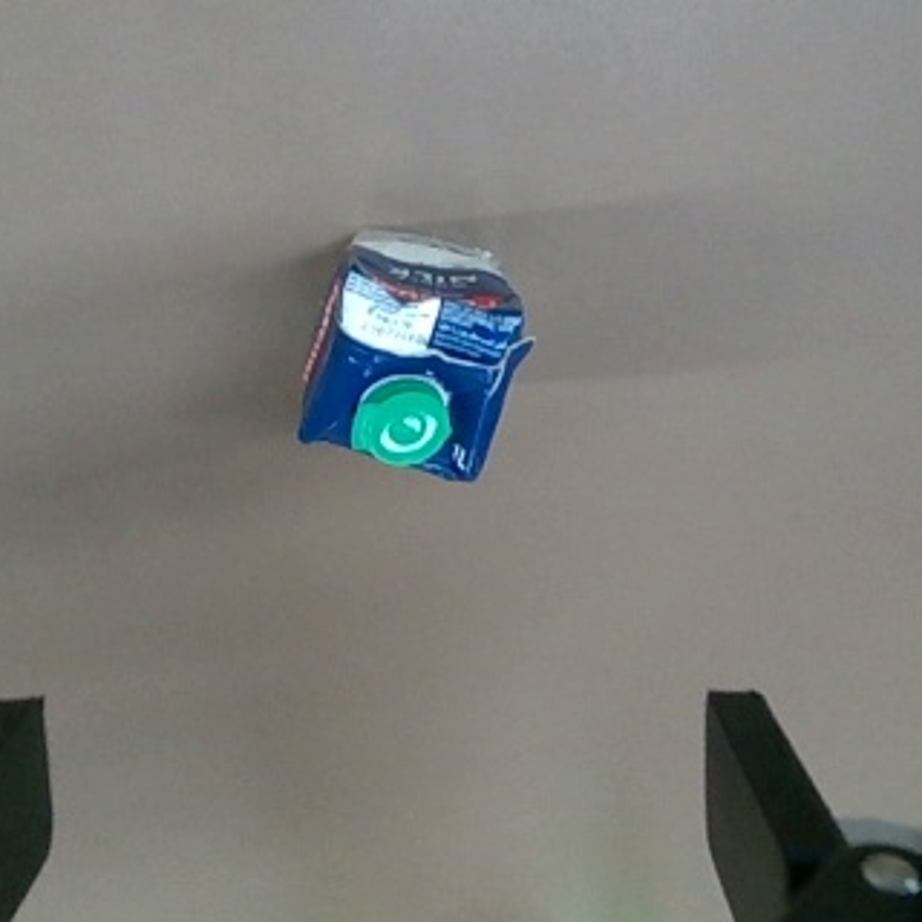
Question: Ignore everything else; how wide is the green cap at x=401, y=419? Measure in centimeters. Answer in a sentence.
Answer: To fit around the green cap at x=401, y=419, the fingers should spread 3.2 centimeters.

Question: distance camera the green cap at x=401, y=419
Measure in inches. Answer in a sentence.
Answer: The green cap at x=401, y=419 has a depth from the camera of 15.4 inches.

